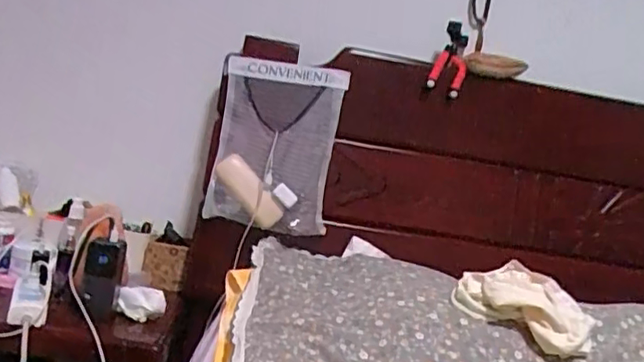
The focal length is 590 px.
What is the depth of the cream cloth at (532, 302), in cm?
85.1
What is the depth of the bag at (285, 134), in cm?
123.7
